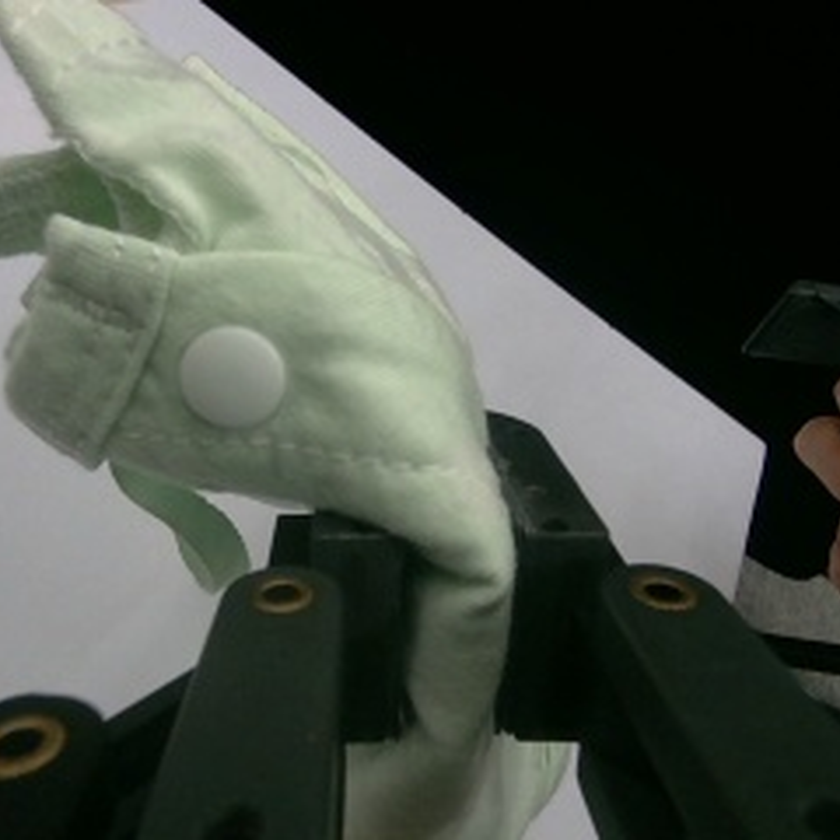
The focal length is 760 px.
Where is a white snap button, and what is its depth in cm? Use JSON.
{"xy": [229, 376], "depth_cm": 7.8}
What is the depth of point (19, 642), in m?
0.235
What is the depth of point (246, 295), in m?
0.077
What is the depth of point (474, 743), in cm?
8.2
